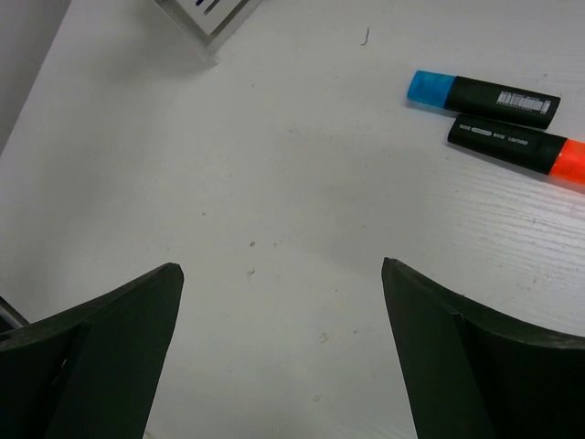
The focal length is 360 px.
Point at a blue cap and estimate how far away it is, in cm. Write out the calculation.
Position in the image: (430, 89)
Edges: (411, 83), (449, 92)
Size in pixels = √((449 − 411)² + (92 − 83)²) = 39 px
Actual size ≈ 3.1 cm
Depth = focal length × actual size / size in pixels = 360 × 3.1 / 39 = 28.6 cm
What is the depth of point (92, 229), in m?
0.448
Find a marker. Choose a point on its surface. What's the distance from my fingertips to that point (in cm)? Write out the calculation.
Where the fingertips would meet: pixel (281, 269), depth ≈ 14.9 cm
Marker: pixel (455, 93), depth ≈ 27.3 cm
Forward = object depth − fingertip depth = 27.3 − 14.9 = 12.4 cm
Right of the fingertips ≈ 12.8 cm
Down from the fingertips ≈ -11.7 cm
Distance = √(forward² + right² + down²) = √(12.4² + 12.8² + (-11.7)²) = 21.3 cm
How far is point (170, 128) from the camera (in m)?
0.427
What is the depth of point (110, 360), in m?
0.091
